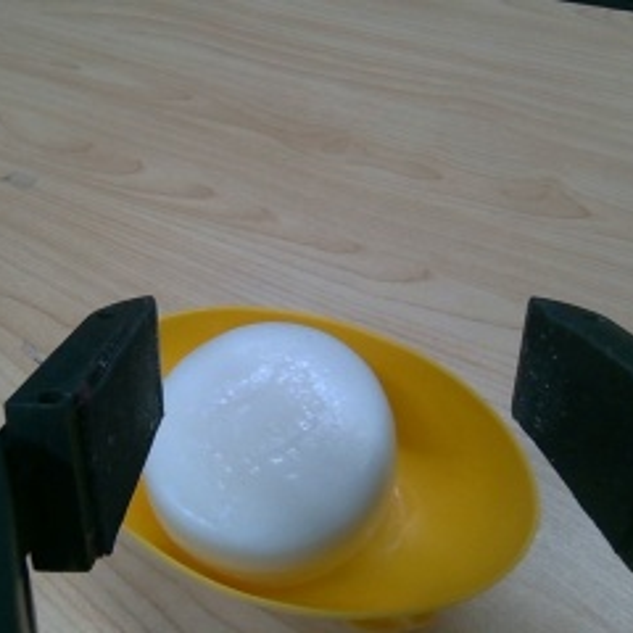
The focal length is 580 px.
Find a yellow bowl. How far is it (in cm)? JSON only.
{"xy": [473, 489], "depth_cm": 14.6}
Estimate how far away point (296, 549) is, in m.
0.13
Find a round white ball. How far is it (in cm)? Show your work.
Position in the image: (270, 447)
Edge pixels: (246, 573), (301, 326)
Size in the image = sqrt((301 - 246)^2 + (573 - 326)^2) = 253 px
Actual size: about 6.3 cm
Distance = focal length * actual size / size in the image = 580 * 6.3 / 253 = 14.4 cm
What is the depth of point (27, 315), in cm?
25.7
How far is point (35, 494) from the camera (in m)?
0.07
